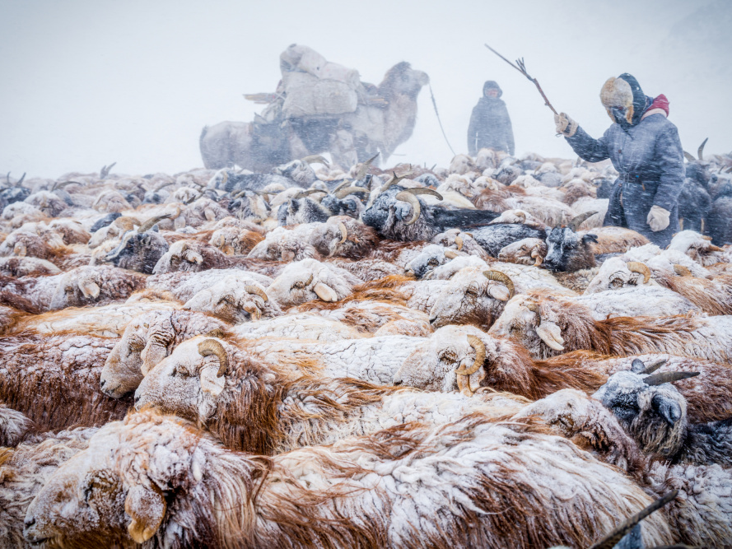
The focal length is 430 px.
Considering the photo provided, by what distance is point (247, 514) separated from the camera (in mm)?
1650

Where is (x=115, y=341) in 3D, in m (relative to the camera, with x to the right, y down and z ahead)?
(-1.98, 0.54, 3.44)

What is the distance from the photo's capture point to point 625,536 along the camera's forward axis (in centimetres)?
120

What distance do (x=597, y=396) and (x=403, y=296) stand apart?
249 cm

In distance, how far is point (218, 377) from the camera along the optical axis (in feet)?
8.21

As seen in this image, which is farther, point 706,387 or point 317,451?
point 706,387

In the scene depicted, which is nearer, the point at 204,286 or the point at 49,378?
the point at 49,378

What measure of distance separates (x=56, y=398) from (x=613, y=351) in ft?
13.5

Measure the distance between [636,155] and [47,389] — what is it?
669 cm

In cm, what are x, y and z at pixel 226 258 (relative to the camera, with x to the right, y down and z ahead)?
(-197, -23, 609)

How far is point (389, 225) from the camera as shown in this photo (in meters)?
6.73

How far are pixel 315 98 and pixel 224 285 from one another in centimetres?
1936

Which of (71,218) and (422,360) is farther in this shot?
(71,218)

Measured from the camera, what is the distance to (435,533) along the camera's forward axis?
154cm

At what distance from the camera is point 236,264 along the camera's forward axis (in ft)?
19.6

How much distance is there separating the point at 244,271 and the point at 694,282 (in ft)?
16.7

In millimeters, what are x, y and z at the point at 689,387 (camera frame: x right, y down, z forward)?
(1911, 666, 2528)

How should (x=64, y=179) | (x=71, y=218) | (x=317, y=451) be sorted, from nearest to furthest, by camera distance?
(x=317, y=451) < (x=71, y=218) < (x=64, y=179)

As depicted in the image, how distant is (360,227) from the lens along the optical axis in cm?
680

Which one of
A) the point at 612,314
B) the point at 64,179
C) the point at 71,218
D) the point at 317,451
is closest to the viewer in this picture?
the point at 317,451

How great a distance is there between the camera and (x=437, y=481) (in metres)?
1.67

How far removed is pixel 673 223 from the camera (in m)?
6.14

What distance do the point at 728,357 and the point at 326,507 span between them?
3.01m
